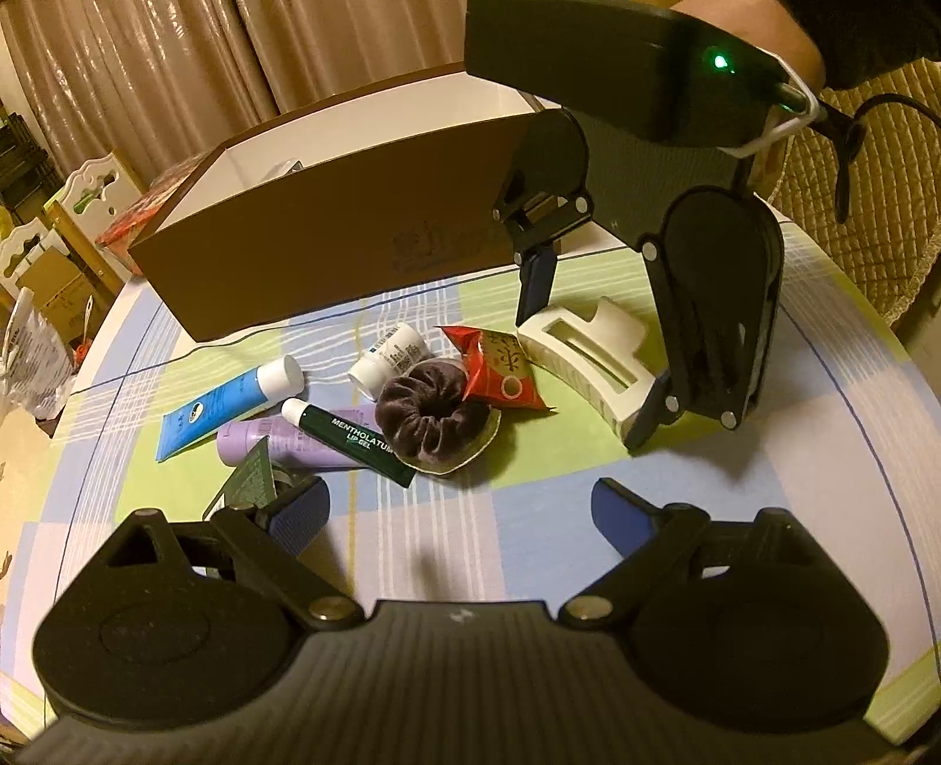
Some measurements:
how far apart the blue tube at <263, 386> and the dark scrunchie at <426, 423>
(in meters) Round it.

Roughly 0.13 m.

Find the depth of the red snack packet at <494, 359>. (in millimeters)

Looks like 227 mm.

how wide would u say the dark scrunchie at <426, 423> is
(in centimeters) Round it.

Something like 5 cm.

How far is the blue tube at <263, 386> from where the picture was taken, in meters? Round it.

About 0.27 m.

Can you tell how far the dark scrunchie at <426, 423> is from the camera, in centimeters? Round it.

Estimated at 20 cm.

